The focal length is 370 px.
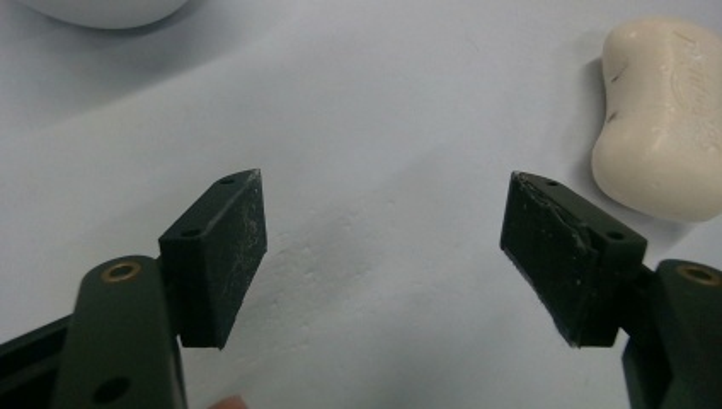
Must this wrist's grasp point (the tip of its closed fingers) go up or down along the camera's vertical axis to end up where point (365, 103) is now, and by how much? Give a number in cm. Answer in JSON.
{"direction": "up", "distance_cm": 4.0}

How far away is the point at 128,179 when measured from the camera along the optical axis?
0.459ft

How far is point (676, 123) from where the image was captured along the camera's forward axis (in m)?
0.14

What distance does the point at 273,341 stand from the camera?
0.13 m

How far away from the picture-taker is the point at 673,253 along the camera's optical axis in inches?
6.03

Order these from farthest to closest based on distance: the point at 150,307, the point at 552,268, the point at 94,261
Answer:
1. the point at 94,261
2. the point at 552,268
3. the point at 150,307

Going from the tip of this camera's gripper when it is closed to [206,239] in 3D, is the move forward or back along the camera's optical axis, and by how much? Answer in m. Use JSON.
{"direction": "back", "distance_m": 0.034}

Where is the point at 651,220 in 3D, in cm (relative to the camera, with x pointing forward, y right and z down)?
(15.6, 12.3, 0.7)

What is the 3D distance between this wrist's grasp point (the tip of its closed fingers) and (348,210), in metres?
0.04

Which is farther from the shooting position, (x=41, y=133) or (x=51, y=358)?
(x=41, y=133)

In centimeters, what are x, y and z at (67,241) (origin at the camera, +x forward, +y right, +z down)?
(13.0, -10.4, 1.3)

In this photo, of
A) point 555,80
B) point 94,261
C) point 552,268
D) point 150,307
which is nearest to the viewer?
point 150,307

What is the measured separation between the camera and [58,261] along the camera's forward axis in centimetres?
12.8

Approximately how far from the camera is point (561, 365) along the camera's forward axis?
5.23 inches

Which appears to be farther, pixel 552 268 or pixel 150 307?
pixel 552 268

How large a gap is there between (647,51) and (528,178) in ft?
0.35

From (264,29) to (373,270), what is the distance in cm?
12.1

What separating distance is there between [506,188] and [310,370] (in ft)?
0.34

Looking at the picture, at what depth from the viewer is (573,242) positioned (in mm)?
78

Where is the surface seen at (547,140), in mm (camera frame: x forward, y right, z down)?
(166, 84, -29)

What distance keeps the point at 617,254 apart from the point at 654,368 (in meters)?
0.02

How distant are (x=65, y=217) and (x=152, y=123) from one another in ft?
0.15

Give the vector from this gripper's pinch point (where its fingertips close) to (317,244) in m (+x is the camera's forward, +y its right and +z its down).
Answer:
(0.031, -0.021, 0.020)

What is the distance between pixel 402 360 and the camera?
0.13 meters

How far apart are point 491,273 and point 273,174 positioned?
0.306 feet

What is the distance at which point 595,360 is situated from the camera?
13.5 cm

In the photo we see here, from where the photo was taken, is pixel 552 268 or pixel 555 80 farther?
pixel 555 80
